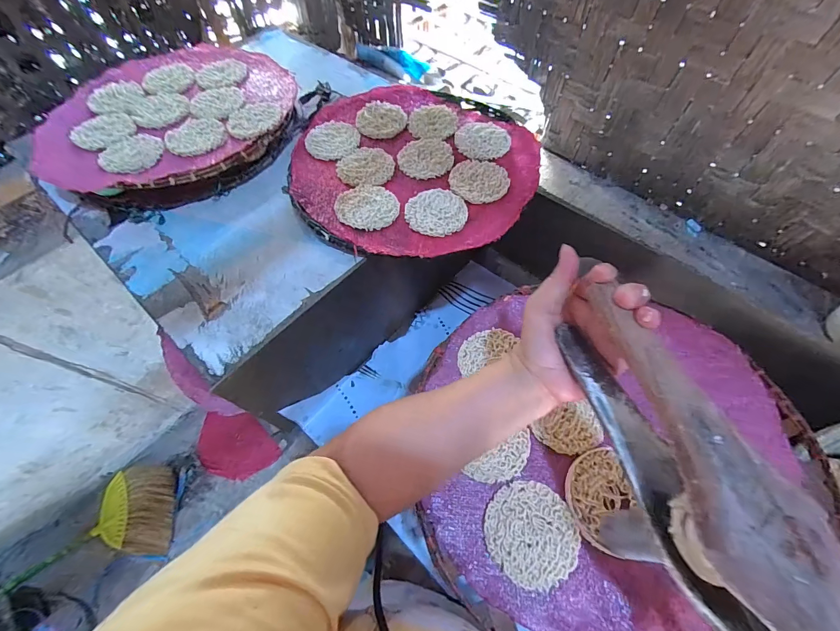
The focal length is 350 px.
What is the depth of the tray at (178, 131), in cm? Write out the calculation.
Edge pixels: (29, 164), (296, 102)
True size: about 41.3 cm
Size in the image = sqrt((296 - 29)^2 + (164 - 102)^2) = 274 px
Depth = focal length * true size / size in the image = 350 * 41.3 / 274 = 52.8 cm
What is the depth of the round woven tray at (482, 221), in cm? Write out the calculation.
Edge pixels: (289, 171), (540, 171)
True size: about 36.1 cm
Size in the image = 540 - 289 = 251 px
Depth = focal length * true size / size in the image = 350 * 36.1 / 251 = 50.3 cm
